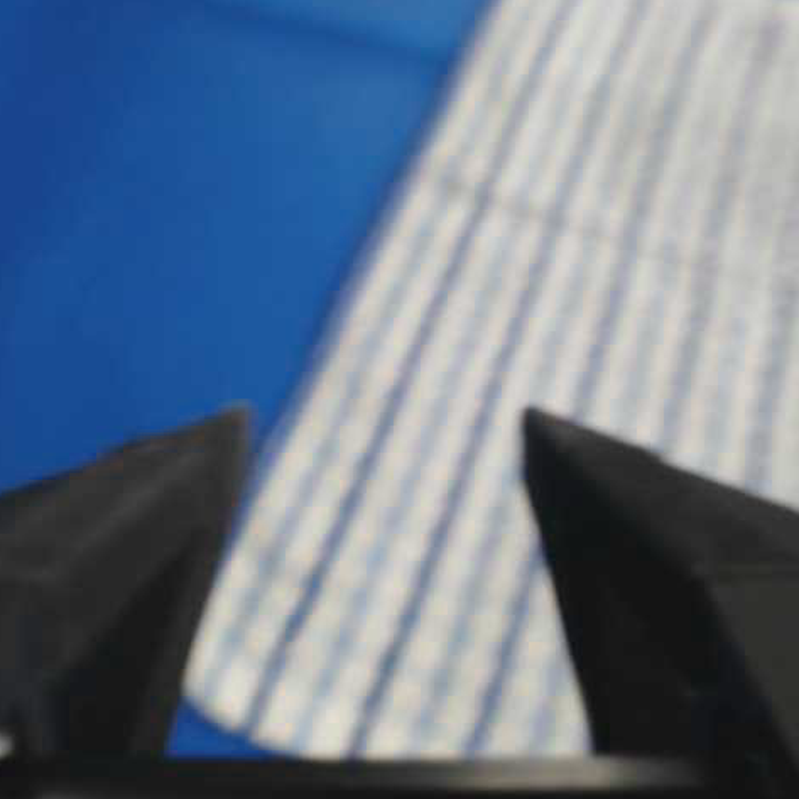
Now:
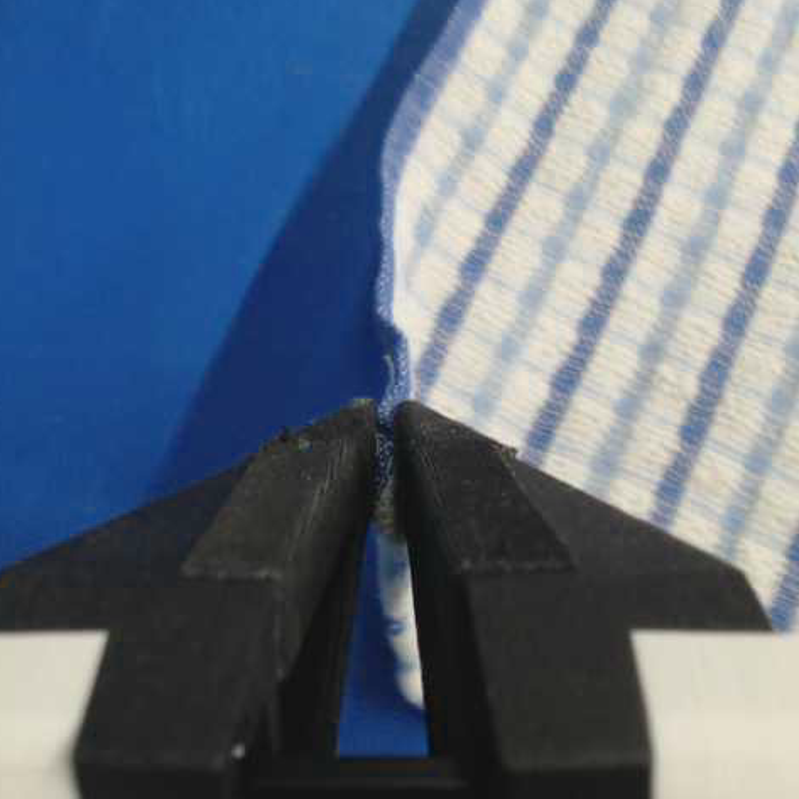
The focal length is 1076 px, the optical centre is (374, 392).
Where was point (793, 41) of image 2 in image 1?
[584, 296]
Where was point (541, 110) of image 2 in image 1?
[408, 352]
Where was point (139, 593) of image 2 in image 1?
on the gripper
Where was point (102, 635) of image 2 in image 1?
on the gripper
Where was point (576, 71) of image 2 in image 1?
[432, 324]
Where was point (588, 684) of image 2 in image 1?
on the gripper
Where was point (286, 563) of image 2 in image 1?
on the gripper
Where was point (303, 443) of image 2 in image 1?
on the gripper
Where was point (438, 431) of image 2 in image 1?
on the gripper
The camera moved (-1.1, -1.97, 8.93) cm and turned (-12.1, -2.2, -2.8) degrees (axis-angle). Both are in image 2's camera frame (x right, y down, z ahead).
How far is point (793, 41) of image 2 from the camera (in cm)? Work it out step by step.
Match in image 1: (584, 296)
Lens distortion: small
With the camera's turn undone = (584, 296) rotated by (12.1, 2.2, 2.8) degrees = (648, 69)
Shift in x = 648 − 793 = -145 px
Pixels from centre = 648 − 374 = 274 px
Depth = (focal length × move right − pixels from centre × move ahead) / shift = (1076 × (-1.1) − 274 × 8.93) / (-145) = (-1183.6 − 2446.82) / (-145) = -3630.42 / (-145) = 25.0 cm
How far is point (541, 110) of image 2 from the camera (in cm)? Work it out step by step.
Match in image 1: (408, 352)
Lens distortion: small
With the camera's turn undone = (408, 352) rotated by (12.1, 2.2, 2.8) degrees = (459, 122)
Shift in x = 459 − 541 = -82 px
Pixels from centre = 459 − 374 = 85 px
Depth = (focal length × move right − pixels from centre × move ahead) / shift = (1076 × (-1.1) − 85 × 8.93) / (-82) = (-1183.6 − 759.05) / (-82) = -1942.65 / (-82) = 23.7 cm
